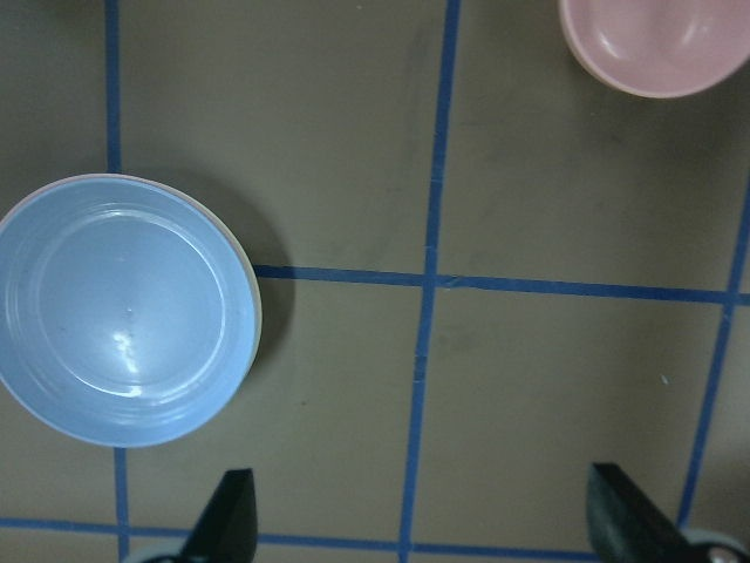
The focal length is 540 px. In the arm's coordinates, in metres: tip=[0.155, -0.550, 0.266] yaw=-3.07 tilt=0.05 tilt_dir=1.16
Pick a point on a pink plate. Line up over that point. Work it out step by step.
Pink plate: pixel (647, 47)
Where the gripper would land: (402, 306)
Gap right in the picture: about 0.176 m
Gap up in the picture: about 0.189 m
Picture right, in the arm's axes = (cos(yaw), sin(yaw)) = (cos(-3.07), sin(-3.07)) = (-0.997, -0.072)
Picture up, in the arm's axes = (-sin(yaw), cos(yaw)) = (0.072, -0.997)
Move = gap right * picture right + gap up * picture up = 0.176 * (-0.997, -0.072) + 0.189 * (0.072, -0.997) = (-0.162, -0.201) m
New position = tip + move = (0.155, -0.550) + (-0.162, -0.201) = (-0.007, -0.751) m
Distance to move = sqrt((-0.162)^2 + (-0.201)^2) = 0.258 m
Lined up before the move (within 0.02 m)? 0.258 >= 0.02, so no
